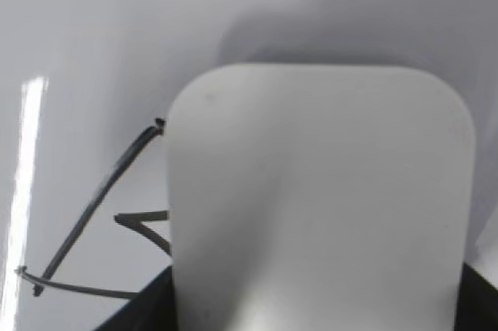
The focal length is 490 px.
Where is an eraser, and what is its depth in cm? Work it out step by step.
Position in the image: (317, 241)
Endpoints: (173, 255), (462, 255)
Span in pixels = 462 - 173 = 289 px
Physical span ≈ 5.9 cm
Depth = focal length · physical span / span in pixels = 490 · 5.9 / 289 = 10.0 cm
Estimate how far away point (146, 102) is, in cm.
13.9
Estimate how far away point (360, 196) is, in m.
0.095
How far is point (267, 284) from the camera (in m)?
0.101
